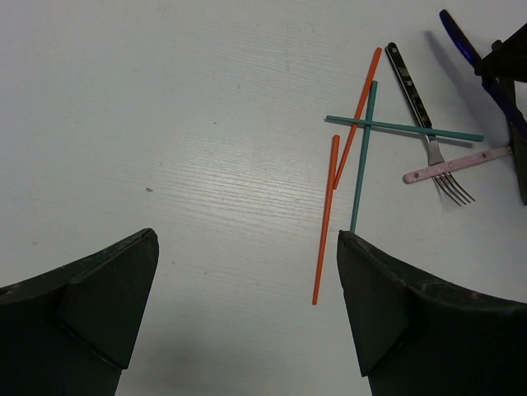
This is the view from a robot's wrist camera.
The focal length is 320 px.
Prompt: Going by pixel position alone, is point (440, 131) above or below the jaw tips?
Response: above

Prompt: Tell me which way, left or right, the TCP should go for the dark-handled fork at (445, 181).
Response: right

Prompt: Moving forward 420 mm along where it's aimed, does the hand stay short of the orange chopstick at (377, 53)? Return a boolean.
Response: false

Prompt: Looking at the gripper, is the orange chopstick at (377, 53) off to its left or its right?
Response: right

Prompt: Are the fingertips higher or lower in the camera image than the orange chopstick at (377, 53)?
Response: lower

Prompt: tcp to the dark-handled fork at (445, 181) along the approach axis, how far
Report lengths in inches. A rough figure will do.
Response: 7 in

